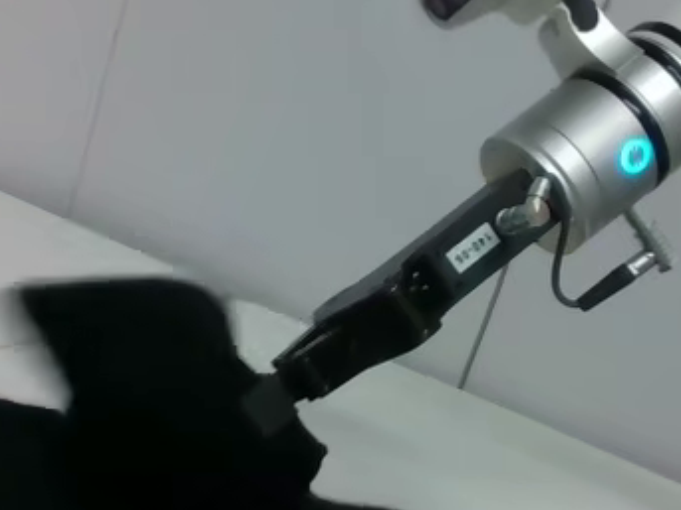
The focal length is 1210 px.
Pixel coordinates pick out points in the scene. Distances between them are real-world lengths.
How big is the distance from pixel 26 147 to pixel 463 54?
362 mm

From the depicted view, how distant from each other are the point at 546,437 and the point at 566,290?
10.2 centimetres

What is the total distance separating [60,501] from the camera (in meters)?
0.498

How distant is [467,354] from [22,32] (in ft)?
1.412

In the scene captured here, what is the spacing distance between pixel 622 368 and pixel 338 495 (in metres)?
0.294

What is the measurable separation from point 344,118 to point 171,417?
15.85 inches

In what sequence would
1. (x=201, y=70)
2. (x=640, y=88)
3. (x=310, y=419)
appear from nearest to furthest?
(x=640, y=88) < (x=310, y=419) < (x=201, y=70)

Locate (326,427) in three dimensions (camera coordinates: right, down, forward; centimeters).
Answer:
(-0.8, 10.2, 71.0)

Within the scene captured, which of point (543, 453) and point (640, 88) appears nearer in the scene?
point (640, 88)

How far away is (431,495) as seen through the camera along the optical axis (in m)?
0.663

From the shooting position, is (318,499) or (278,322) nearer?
(318,499)

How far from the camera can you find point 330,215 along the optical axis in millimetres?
893

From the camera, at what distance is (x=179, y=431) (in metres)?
0.523

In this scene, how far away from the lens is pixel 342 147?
0.884m

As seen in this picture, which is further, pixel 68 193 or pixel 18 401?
pixel 68 193

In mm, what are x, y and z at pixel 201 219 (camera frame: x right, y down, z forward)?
(-107, -28, 929)

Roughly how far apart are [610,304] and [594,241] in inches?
1.76

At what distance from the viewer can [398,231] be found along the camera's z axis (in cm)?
87.8

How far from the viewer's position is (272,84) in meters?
0.895

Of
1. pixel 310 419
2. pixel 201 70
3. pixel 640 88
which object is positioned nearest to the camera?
pixel 640 88

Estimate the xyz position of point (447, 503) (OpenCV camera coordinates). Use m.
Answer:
(0.059, 0.136, 0.658)

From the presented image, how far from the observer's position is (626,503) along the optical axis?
0.757 meters

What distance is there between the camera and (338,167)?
2.909ft
